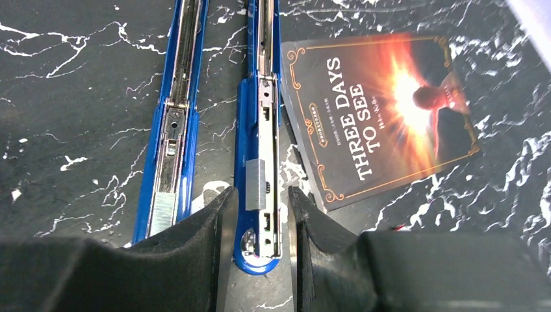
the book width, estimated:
14.3 cm
